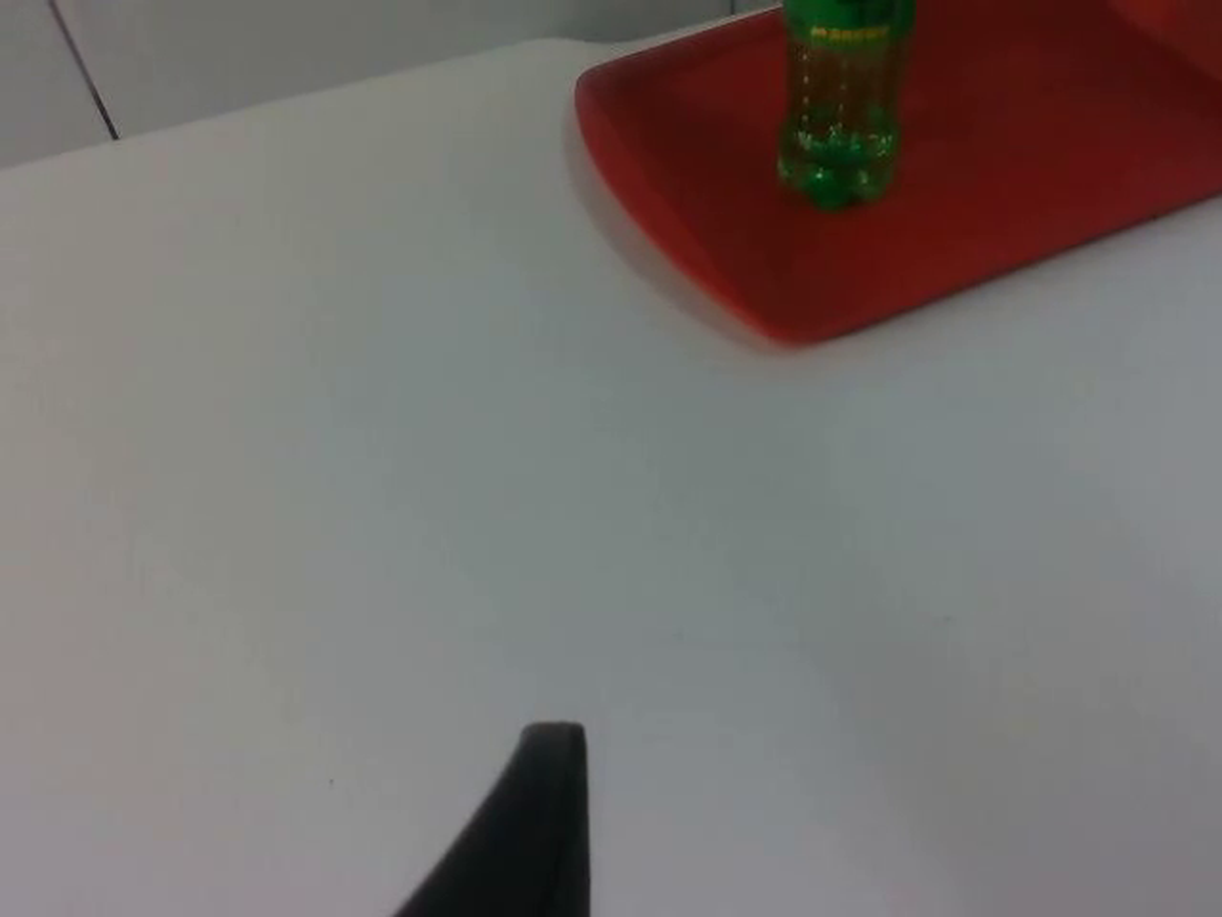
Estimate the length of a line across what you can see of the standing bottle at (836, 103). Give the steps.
True size ≈ 5.3 cm
Edges: (789, 101), (898, 106)
Size in the image = sqrt((898 - 789)^2 + (106 - 101)^2) = 109 px
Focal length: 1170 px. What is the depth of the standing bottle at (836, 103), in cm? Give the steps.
Depth = focal length * true size / size in the image = 1170 * 5.3 / 109 = 56.9 cm
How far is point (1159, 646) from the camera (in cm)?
44.3
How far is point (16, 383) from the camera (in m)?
0.58
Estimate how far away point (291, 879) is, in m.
0.41
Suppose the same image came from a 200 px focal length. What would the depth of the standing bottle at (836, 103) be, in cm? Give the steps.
Depth = focal length * true size / size in the image = 200 * 5.3 / 109 = 9.7 cm
